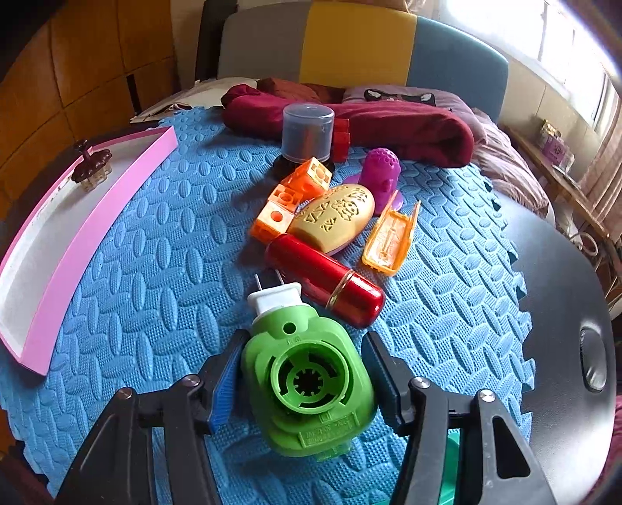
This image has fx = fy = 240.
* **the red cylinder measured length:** 7 centimeters
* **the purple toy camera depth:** 17 centimeters
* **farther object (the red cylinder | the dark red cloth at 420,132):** The dark red cloth
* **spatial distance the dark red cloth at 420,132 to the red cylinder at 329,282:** 21 centimeters
